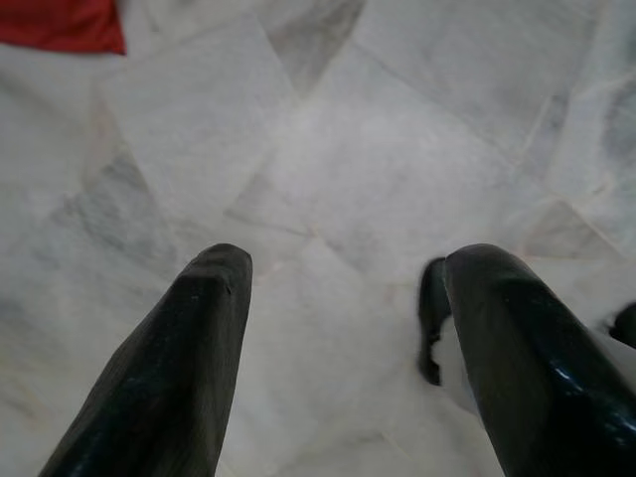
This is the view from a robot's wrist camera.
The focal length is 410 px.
> What's the depth to the spot at 116,260? Give it in centimetres. Roughly is fine. Just the number.
68
> Along the viewing direction, how far away is the spot at 231,85? Give it in centimetres. Roughly is fine. Just the number.
66
> Of the spot at 267,163 and the spot at 232,370, which lies nearer to the camera?
spot at 232,370
> Let me know the depth of the spot at 98,118. Give it in centimetres. Roughly is fine. Just the number.
69
